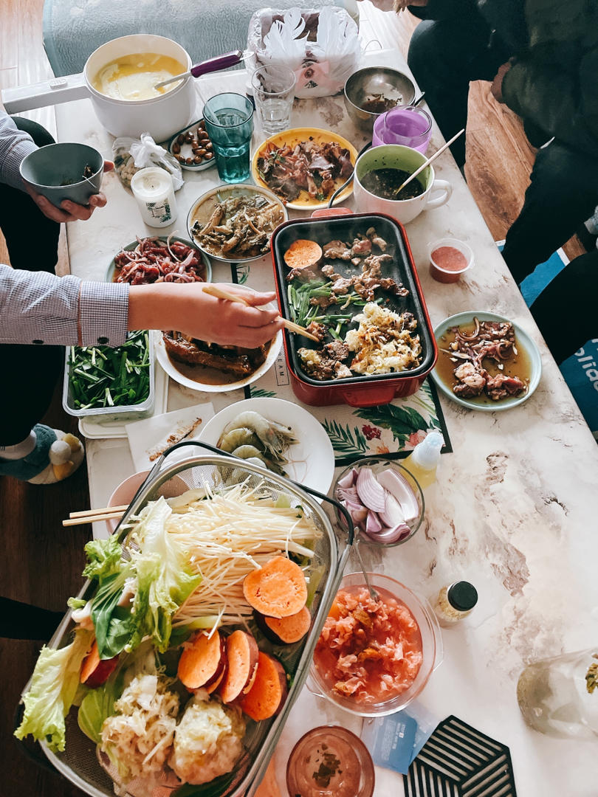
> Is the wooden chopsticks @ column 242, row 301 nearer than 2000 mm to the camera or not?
Yes.
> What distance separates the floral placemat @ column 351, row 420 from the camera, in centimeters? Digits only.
112.1
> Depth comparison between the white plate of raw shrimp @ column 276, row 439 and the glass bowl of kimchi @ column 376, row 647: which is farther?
white plate of raw shrimp
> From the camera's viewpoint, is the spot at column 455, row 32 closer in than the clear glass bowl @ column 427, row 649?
No.
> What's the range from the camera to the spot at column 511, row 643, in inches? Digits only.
37.8
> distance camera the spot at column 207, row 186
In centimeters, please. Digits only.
137.1
